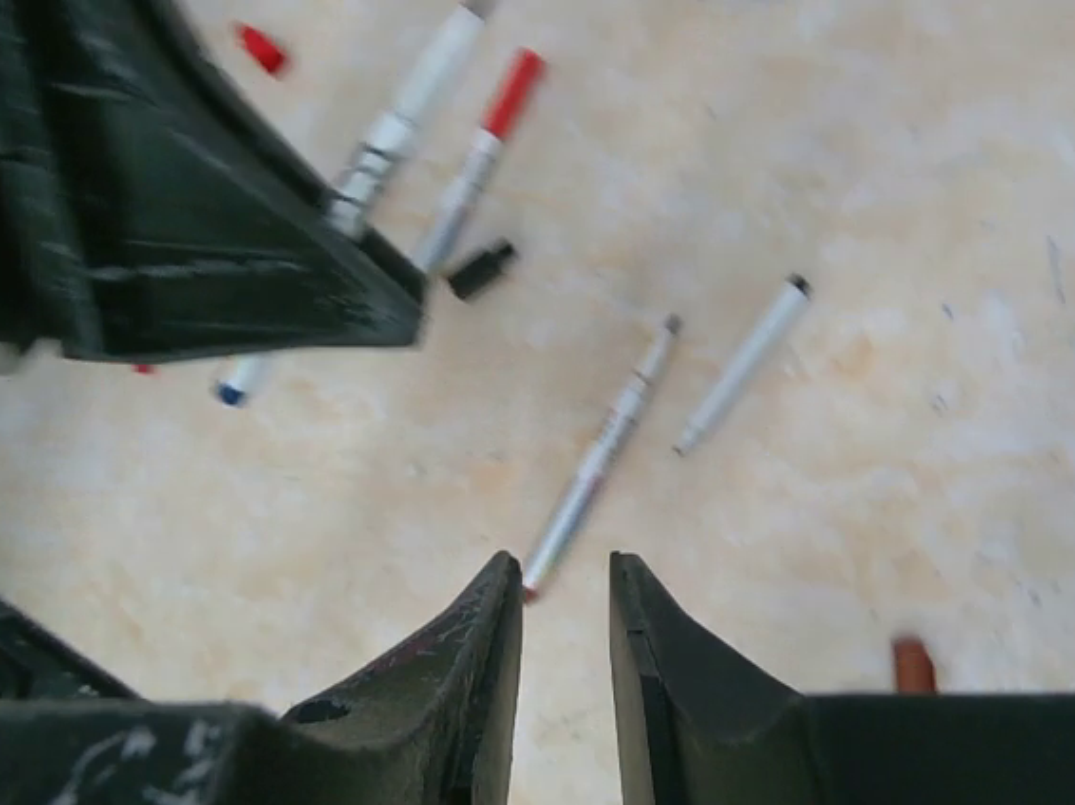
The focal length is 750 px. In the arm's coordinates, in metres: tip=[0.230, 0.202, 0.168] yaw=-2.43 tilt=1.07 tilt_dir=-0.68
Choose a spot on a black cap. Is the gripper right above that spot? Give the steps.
Black cap: pixel (483, 266)
Going straight down, the gripper lands at: (697, 574)
Offset right in the picture ≈ -0.091 m
Offset up in the picture ≈ 0.137 m
Picture right, in the arm's axes = (cos(yaw), sin(yaw)) = (cos(-2.43), sin(-2.43)) = (-0.757, -0.653)
Picture up, in the arm's axes = (-sin(yaw), cos(yaw)) = (0.653, -0.757)
Move = offset right · picture right + offset up · picture up = -0.091 · (-0.757, -0.653) + 0.137 · (0.653, -0.757) = (0.158, -0.044) m
Target = tip + move = (0.230, 0.202) + (0.158, -0.044) = (0.388, 0.158) m
Distance to move = √(0.158² + (-0.044)²) = 0.164 m
Lined up (within 0.02 m)? 0.164 ≥ 0.02, so no
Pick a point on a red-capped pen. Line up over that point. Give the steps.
Red-capped pen: pixel (504, 112)
Going straight down, the gripper lands at: (697, 574)
Offset right in the picture ≈ -0.082 m
Offset up in the picture ≈ 0.212 m
Picture right, in the arm's axes = (cos(yaw), sin(yaw)) = (cos(-2.43), sin(-2.43)) = (-0.757, -0.653)
Picture up, in the arm's axes = (-sin(yaw), cos(yaw)) = (0.653, -0.757)
Move = offset right · picture right + offset up · picture up = -0.082 · (-0.757, -0.653) + 0.212 · (0.653, -0.757) = (0.201, -0.107) m
Target = tip + move = (0.230, 0.202) + (0.201, -0.107) = (0.431, 0.095) m
Distance to move = √(0.201² + (-0.107)²) = 0.228 m
Lined up already (within 0.02 m)? 0.228 ≥ 0.02, so no
